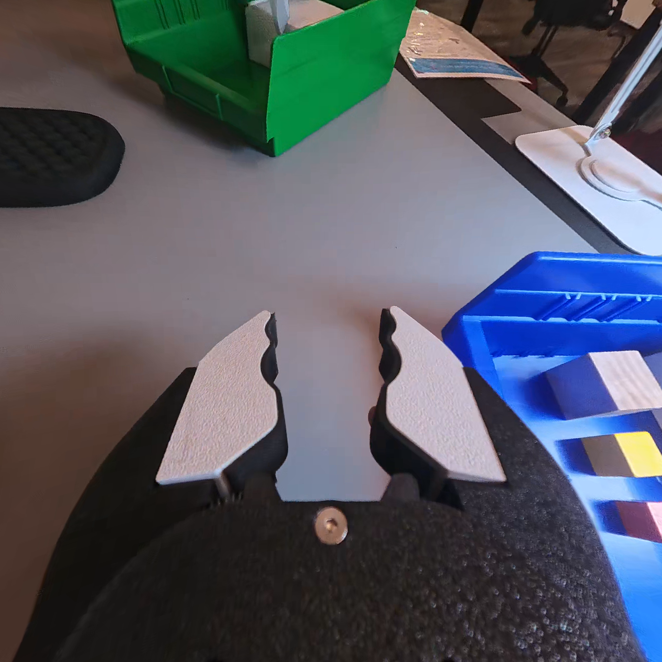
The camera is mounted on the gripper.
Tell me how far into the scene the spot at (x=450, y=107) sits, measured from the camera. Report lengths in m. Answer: 0.411 m
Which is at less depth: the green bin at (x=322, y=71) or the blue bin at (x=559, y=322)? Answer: The blue bin
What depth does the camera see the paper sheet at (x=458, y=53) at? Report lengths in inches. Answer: 19.6 in
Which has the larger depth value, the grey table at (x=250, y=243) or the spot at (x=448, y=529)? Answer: The grey table at (x=250, y=243)
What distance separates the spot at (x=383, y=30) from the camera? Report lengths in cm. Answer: 32.5 cm
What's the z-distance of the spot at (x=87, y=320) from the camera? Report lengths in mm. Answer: 208 mm
